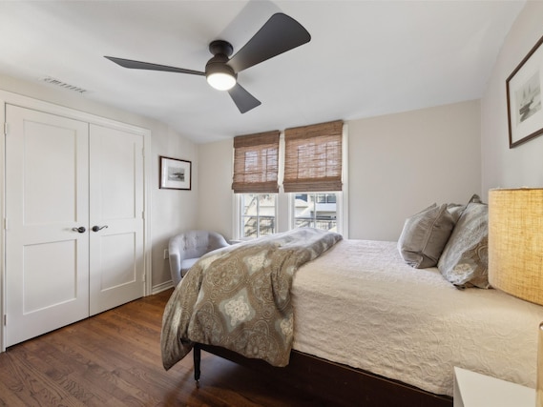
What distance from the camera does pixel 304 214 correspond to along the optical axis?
3357 mm

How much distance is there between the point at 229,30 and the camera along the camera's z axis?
1.60 meters

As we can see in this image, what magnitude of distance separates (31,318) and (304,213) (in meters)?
3.06

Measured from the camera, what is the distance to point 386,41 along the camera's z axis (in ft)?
5.63

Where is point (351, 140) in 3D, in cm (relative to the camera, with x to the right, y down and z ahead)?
(98, -77, 300)

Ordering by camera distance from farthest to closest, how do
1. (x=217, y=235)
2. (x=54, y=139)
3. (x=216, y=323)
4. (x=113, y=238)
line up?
1. (x=217, y=235)
2. (x=113, y=238)
3. (x=54, y=139)
4. (x=216, y=323)

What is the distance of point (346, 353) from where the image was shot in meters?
1.25

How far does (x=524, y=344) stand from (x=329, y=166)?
7.84 feet

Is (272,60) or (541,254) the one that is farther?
(272,60)

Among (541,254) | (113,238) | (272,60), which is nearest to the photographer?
(541,254)

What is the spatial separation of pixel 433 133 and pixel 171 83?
2.72 meters

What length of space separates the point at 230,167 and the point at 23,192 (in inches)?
92.7

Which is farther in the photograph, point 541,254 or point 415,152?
point 415,152

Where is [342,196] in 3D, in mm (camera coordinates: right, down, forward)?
(882, -84, 3066)

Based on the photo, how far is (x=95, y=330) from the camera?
2392 millimetres

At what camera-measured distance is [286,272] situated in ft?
4.78

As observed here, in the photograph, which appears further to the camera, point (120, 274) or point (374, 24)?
point (120, 274)

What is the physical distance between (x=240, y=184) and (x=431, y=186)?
2.44 m

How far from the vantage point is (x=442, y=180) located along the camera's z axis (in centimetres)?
257

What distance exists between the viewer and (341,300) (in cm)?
128

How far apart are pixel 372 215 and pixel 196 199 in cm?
275

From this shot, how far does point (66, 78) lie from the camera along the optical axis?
2.16m

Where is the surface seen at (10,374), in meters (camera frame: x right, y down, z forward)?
(-1.93, 1.27, 1.77)
